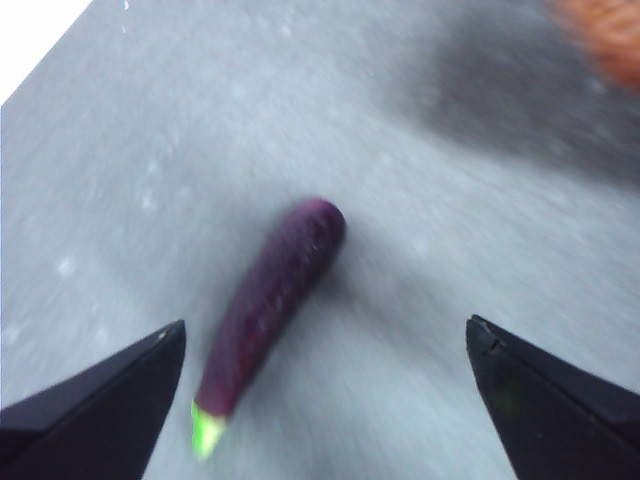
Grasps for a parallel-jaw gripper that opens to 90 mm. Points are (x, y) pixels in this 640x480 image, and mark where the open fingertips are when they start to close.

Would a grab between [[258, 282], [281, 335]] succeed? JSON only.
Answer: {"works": false, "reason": "too_narrow"}

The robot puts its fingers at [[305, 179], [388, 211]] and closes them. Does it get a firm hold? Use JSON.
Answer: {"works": false, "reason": "misses"}

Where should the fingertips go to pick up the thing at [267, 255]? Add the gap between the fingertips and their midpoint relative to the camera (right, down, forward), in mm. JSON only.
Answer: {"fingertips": [[248, 258], [292, 363]], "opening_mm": 79, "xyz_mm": [-38, 45, 300]}

